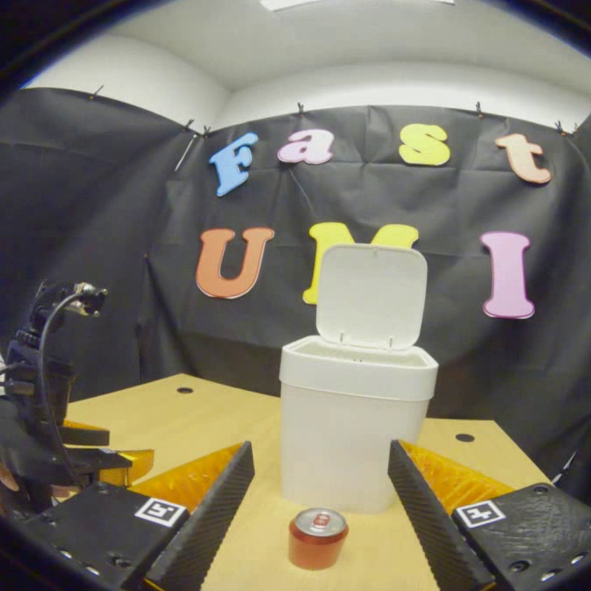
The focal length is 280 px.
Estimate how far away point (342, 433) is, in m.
0.335
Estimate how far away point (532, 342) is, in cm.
69.3
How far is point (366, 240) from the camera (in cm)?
86.3
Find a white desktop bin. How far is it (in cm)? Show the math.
Position in the image: (355, 370)
Edges: (280, 370), (434, 385)
Size in pixels = sqrt((434 - 280)**2 + (385 - 370)**2) = 155 px
True size ~ 19.3 cm
Distance from the camera = focal length * true size / size in pixels = 280 * 19.3 / 155 = 34.9 cm
